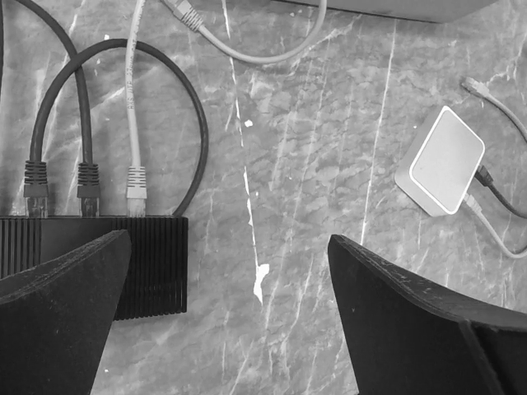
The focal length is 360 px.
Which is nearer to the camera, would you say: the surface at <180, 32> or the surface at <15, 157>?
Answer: That's the surface at <15, 157>.
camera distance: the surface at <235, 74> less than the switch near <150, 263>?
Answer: No.
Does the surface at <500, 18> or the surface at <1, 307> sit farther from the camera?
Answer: The surface at <500, 18> is deeper.
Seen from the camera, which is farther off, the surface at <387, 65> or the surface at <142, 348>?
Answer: The surface at <387, 65>, I'd say.
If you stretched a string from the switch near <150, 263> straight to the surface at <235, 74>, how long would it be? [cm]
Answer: Looks like 17.5 cm.
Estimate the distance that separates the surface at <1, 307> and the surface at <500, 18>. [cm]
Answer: It comes to 62.5 cm.
